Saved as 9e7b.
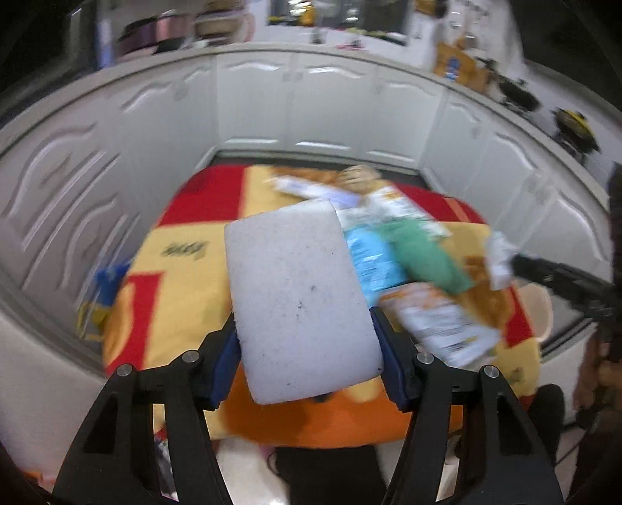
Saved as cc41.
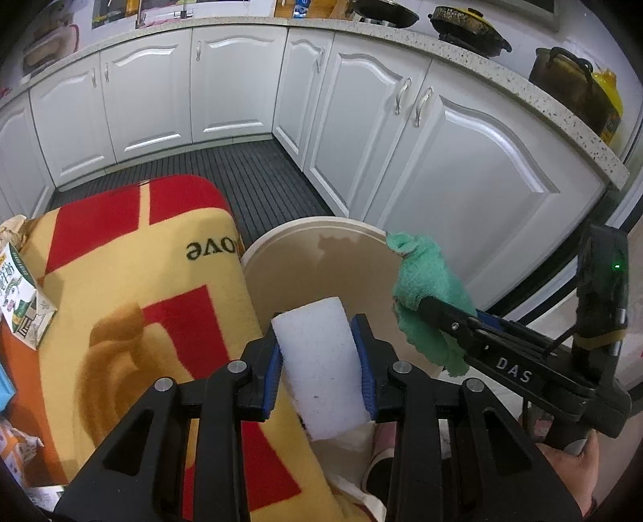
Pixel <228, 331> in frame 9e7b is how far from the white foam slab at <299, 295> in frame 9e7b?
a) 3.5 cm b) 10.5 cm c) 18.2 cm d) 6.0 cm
a
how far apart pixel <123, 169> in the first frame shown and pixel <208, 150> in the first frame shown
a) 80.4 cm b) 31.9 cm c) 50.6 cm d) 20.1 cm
a
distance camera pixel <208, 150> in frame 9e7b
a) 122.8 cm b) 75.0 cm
a
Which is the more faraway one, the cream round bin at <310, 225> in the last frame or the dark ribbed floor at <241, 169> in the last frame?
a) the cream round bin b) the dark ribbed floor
b
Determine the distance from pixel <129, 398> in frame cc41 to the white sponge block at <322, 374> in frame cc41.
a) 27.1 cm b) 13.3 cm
b
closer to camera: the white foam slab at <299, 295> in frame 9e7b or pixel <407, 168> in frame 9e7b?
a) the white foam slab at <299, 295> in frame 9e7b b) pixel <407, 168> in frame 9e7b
a
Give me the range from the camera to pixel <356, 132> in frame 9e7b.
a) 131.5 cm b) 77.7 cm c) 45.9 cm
a
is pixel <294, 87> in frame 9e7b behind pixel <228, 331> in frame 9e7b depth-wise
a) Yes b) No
a
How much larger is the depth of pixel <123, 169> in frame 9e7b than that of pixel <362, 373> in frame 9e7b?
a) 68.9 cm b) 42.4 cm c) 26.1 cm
b
